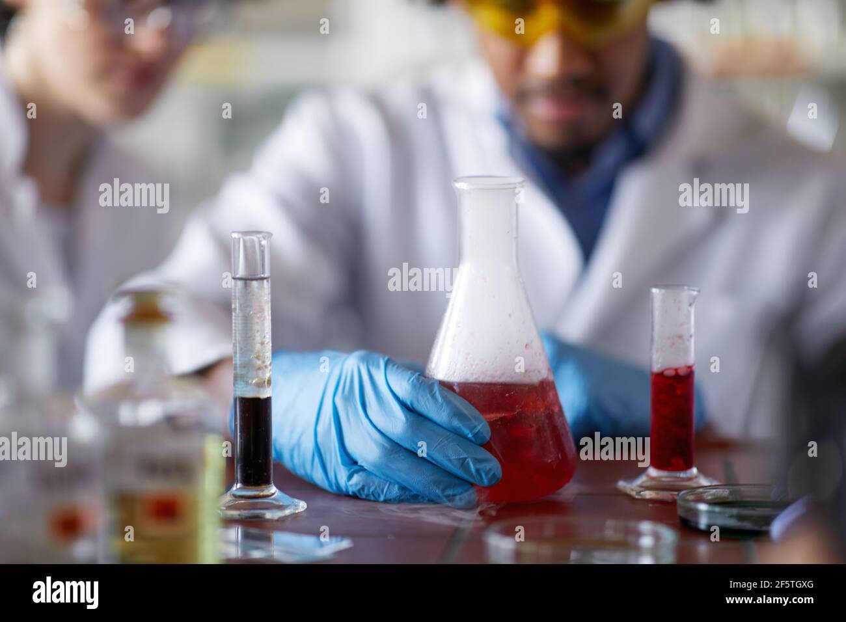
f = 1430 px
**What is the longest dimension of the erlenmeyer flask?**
172 mm

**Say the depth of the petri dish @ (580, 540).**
673 mm

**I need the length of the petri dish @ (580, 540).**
89 mm

